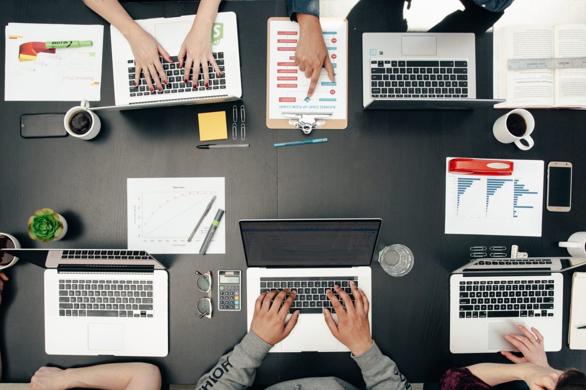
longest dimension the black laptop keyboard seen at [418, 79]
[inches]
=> ~10.6 inches
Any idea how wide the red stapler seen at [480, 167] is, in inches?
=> ~1.6 inches
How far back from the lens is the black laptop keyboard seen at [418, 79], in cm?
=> ~110.8 centimeters
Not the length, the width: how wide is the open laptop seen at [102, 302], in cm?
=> ~30.6 centimeters
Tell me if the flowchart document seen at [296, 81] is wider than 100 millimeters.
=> yes
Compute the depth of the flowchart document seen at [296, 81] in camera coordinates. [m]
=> ~1.115 meters
